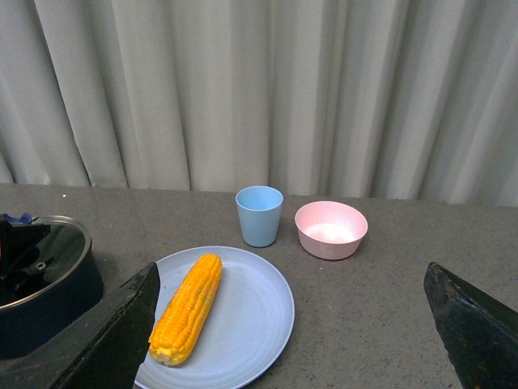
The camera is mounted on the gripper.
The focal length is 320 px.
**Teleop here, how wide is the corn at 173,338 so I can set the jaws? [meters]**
Approximately 0.046 meters.

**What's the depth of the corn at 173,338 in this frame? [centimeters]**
Approximately 34.1 centimeters.

